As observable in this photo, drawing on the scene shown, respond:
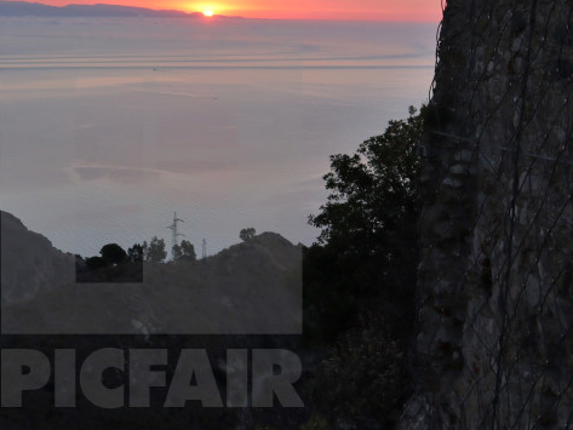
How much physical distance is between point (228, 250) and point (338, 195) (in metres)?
17.4

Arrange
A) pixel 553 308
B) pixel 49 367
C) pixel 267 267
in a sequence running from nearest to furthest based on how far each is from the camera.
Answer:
1. pixel 553 308
2. pixel 49 367
3. pixel 267 267

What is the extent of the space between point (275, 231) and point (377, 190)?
22.1 metres

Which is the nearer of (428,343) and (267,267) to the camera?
(428,343)

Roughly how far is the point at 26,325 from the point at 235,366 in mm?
6804

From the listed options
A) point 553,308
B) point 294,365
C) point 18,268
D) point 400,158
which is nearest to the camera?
point 553,308

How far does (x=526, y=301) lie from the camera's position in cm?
394

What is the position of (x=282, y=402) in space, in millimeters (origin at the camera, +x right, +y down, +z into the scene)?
(-89, 2479, 10994)

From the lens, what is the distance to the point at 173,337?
70.3ft

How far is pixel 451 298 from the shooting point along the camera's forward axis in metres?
5.14

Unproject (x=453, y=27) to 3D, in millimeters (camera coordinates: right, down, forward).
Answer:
(1027, -1182, 5196)

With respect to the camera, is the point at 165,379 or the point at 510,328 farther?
the point at 165,379

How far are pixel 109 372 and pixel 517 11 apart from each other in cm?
1884

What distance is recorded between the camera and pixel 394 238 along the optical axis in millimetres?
8441

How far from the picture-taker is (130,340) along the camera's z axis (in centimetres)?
2071

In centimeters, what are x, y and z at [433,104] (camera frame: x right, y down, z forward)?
(93, -72, 538)

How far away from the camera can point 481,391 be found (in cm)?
455

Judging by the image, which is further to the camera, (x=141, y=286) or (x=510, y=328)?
(x=141, y=286)

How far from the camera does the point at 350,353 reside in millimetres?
7323

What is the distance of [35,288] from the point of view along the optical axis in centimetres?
3568

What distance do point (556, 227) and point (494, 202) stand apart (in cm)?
86

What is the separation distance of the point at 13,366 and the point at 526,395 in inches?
728

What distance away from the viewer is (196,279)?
24.9 meters
